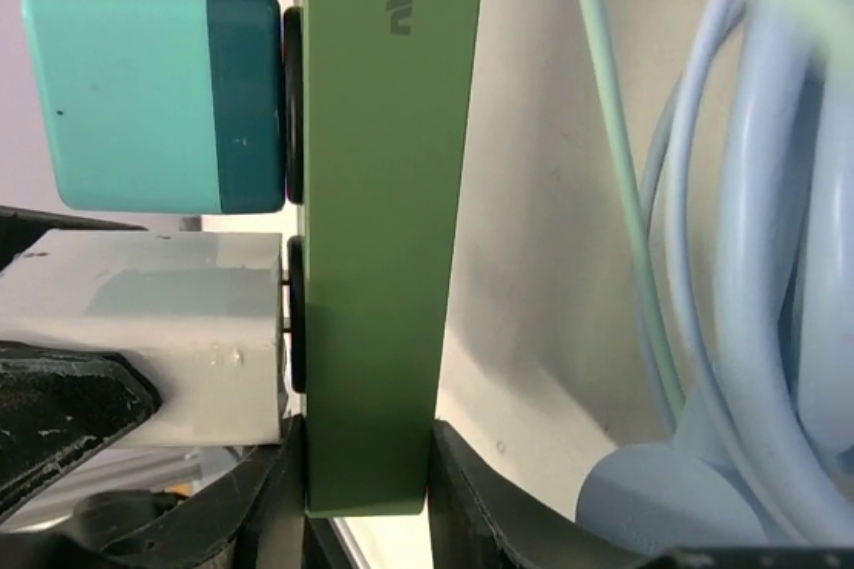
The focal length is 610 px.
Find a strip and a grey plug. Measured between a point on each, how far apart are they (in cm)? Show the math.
Strip: pixel (371, 292), depth ≈ 11.9 cm
Grey plug: pixel (132, 344), depth ≈ 10.5 cm
Difference across the image ≈ 4.3 cm
Depth difference = 11.9 − 10.5 = 1.4 cm
Straight-line distance = √(difference across the image² + depth difference²) = √(4.3² + 1.4²) = 4.5 cm
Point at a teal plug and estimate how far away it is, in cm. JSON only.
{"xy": [149, 98], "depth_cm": 10.9}
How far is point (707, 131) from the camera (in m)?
0.11
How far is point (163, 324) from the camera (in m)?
0.11
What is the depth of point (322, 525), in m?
0.34
